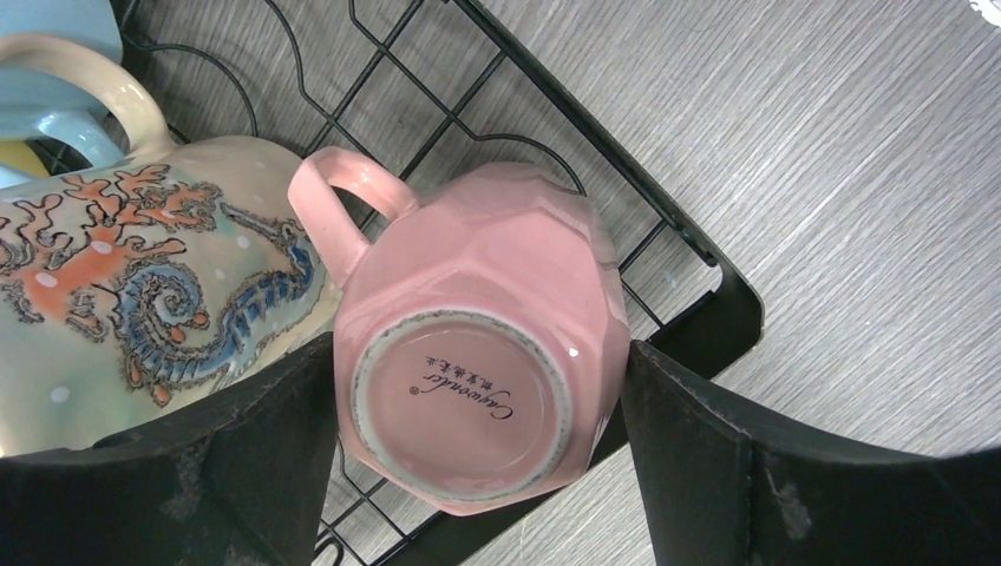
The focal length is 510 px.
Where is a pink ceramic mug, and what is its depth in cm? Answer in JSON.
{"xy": [481, 329], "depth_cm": 10.7}
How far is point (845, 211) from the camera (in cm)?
20.9
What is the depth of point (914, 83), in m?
0.191
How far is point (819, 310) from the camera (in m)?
0.224
